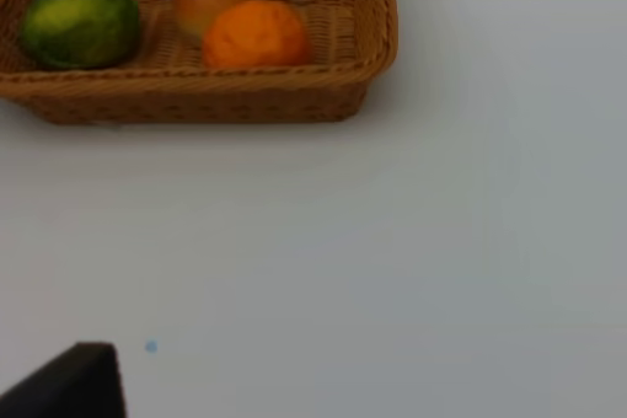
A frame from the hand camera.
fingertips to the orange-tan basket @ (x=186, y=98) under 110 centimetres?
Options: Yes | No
Yes
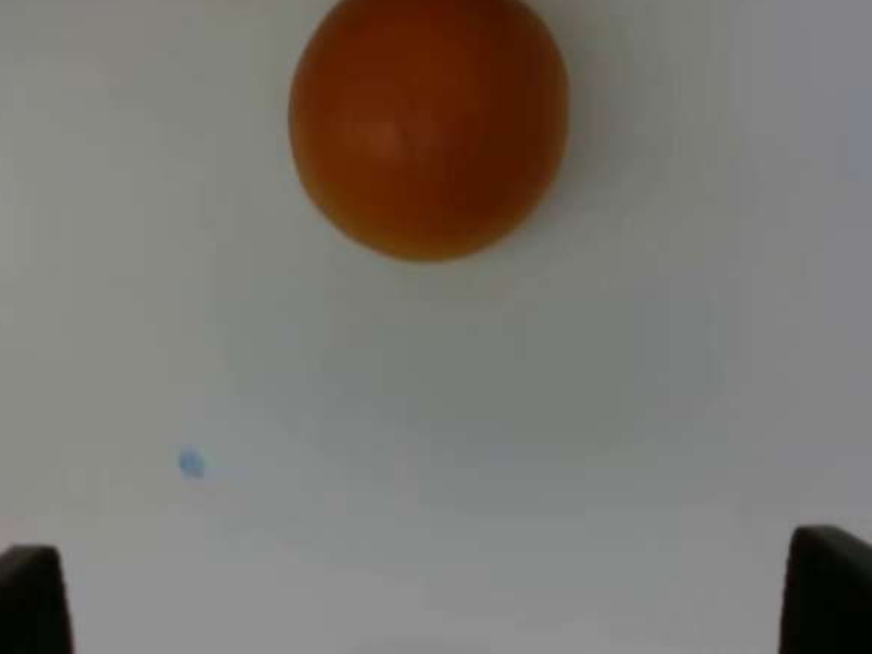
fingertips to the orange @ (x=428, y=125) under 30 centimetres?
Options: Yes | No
Yes
